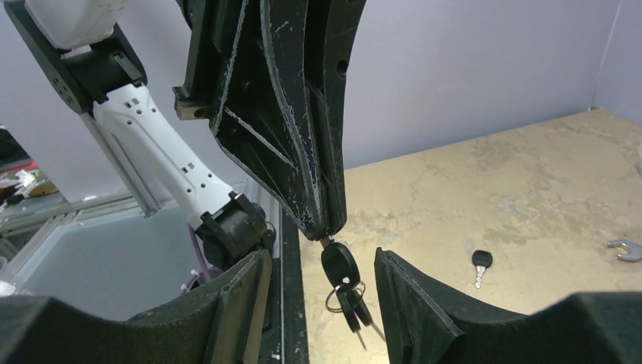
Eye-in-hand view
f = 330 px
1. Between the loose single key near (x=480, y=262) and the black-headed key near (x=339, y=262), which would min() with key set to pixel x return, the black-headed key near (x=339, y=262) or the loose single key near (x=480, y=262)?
The black-headed key.
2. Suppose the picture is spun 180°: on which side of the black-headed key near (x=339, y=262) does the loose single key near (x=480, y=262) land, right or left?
Left.
